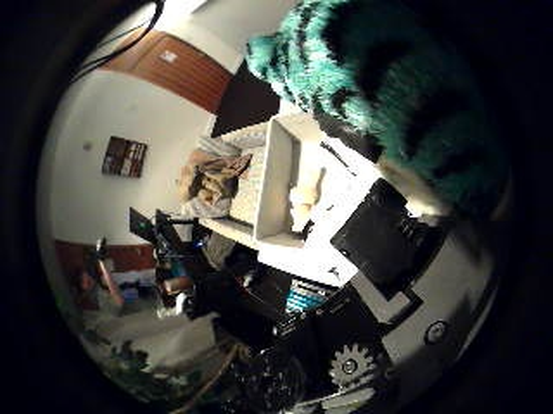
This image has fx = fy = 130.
Is it the case that point 232,100 lies farther from the camera than point 294,299? (yes/no) Yes
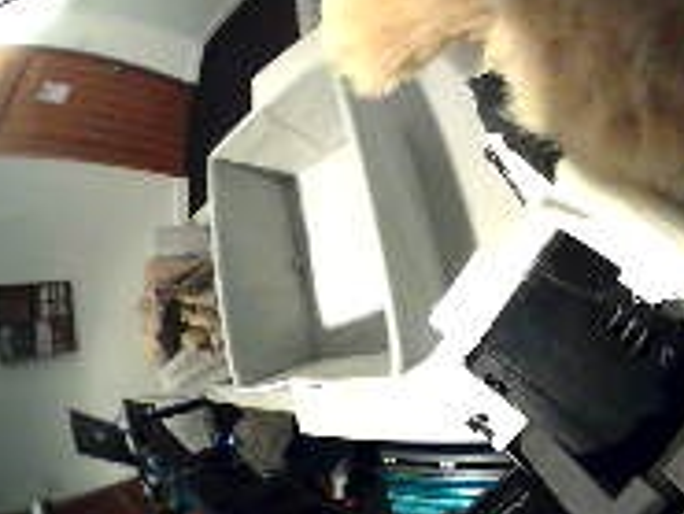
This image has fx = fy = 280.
Is it the case that point 242,386 lies farther from the camera than point 168,90? (yes/no) No
